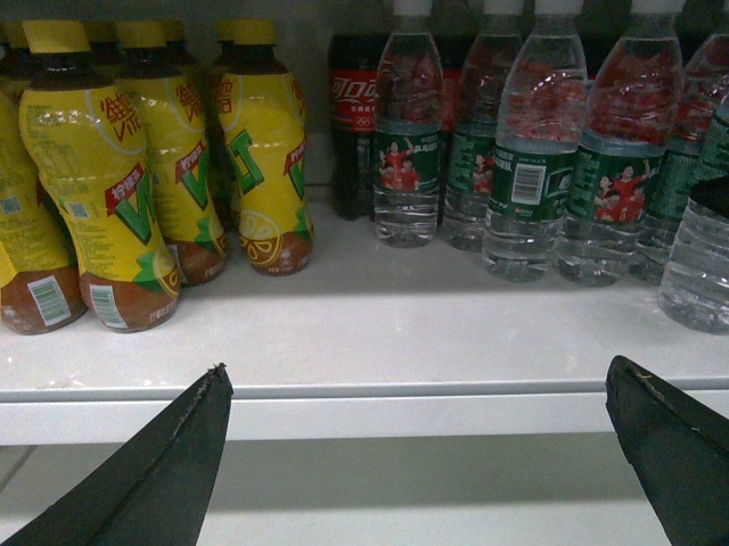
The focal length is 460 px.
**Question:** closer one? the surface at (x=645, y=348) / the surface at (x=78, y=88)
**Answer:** The surface at (x=78, y=88).

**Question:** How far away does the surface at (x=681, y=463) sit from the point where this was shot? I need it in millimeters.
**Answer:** About 80 millimeters.

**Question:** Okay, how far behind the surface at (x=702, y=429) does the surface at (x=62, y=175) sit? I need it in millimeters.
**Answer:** About 196 millimeters.

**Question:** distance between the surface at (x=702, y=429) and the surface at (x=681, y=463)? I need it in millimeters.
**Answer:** About 9 millimeters.

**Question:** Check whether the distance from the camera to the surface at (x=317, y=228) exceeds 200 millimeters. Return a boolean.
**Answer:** True

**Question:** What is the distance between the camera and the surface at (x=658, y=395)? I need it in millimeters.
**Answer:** About 84 millimeters.

